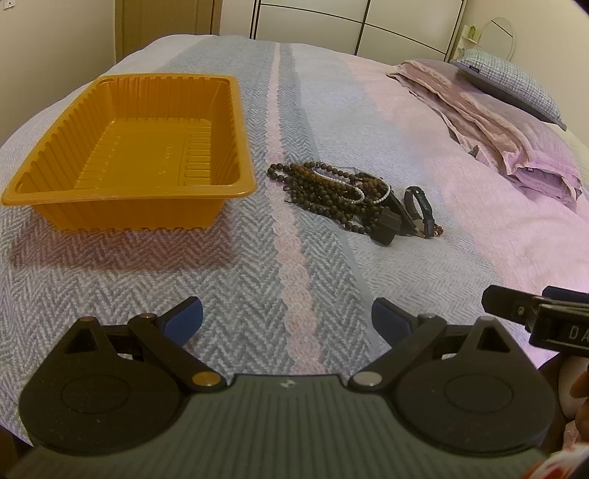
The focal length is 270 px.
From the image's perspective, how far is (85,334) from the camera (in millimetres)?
72

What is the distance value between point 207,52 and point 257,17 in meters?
1.459

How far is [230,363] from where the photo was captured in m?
0.157

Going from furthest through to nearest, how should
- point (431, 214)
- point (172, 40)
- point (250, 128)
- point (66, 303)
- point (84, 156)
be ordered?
point (172, 40) > point (250, 128) > point (431, 214) > point (84, 156) > point (66, 303)

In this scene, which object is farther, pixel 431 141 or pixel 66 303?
pixel 431 141

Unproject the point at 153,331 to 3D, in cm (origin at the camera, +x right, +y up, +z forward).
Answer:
(-4.4, -3.3, 8.0)

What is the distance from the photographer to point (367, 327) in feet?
0.650

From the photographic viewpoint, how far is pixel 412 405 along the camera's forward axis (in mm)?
46

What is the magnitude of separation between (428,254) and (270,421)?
257mm

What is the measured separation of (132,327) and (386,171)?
38.8 cm

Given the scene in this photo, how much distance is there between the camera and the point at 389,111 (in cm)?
63.8

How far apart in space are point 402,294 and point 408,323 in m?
0.129

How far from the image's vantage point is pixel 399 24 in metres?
1.713

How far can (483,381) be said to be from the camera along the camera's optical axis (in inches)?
1.86

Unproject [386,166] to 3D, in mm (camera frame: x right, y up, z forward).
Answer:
(152, 101, 391)

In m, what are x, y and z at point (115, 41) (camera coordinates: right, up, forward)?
(-1.442, 1.615, 1.549)

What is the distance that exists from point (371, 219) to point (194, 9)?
226.8 centimetres

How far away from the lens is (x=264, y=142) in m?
0.360

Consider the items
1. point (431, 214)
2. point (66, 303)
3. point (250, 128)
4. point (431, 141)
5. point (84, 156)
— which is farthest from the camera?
point (431, 141)

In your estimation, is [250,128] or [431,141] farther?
[431,141]

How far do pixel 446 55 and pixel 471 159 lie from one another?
231.7cm

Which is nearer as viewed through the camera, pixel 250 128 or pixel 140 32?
pixel 250 128

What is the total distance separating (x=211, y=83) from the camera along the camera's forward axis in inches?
12.50
